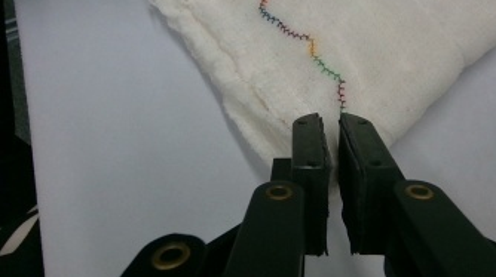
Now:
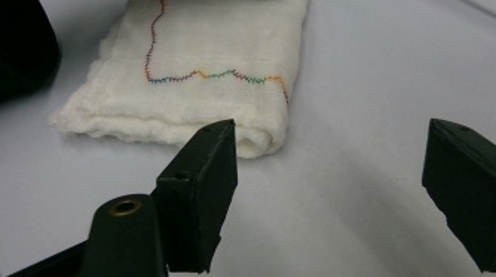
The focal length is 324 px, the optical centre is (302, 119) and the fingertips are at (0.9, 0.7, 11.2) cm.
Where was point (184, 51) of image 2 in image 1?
[318, 2]
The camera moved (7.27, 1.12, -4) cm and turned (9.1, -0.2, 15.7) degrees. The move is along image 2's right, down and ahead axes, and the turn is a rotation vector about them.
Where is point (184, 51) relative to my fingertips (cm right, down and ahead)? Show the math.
Match in image 1: (318, 2)
Lens distortion: small
With the camera's turn undone = (318, 2) rotated by (-9.1, 0.2, -15.7) degrees = (294, 57)
Parallax in x = 294 − 184 = 110 px
Pixels from centre = 294 − 302 = -8 px
Depth = (focal length × move right − pixels from centre × move ahead) ÷ parallax = (324 × 7.27 − (-8) × (-4)) ÷ 110 = (2355.48 − 32) ÷ 110 = 2323.48 ÷ 110 = 21.1 cm
Right of the camera = (x − centre x) × depth ÷ focal length = (184 − 302) × 21.1 ÷ 324 = -7.7 cm
Down from the camera = (y − centre y) × depth ÷ focal length = (51 − 119) × 21.1 ÷ 324 = -4.4 cm
Offset = (right, down, depth) − fingertips = (-7.7, -4.4, 21.1) − (0.9, 0.7, 11.2) = (-8.6, -5.1, 9.9) cm
If I closed now, would that point be between the fingertips? no
